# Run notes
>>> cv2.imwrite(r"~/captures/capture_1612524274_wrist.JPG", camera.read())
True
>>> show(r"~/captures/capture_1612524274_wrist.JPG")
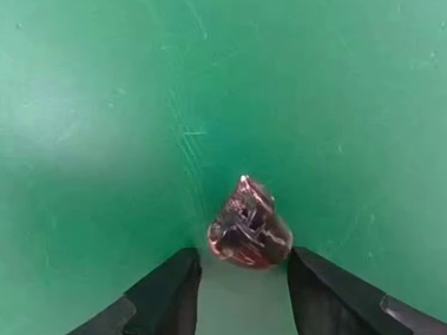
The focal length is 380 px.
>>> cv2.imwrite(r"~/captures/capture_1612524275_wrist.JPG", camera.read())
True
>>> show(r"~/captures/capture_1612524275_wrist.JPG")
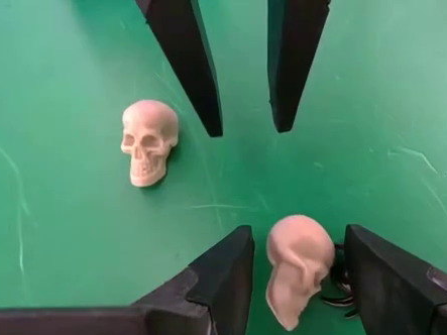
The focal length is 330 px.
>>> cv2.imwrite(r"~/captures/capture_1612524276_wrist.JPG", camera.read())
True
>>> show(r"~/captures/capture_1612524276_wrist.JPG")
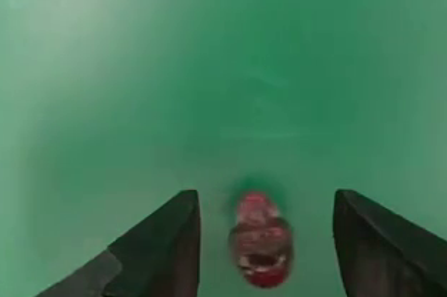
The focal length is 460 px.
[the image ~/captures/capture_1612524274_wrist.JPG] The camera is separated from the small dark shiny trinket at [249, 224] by 4 inches.
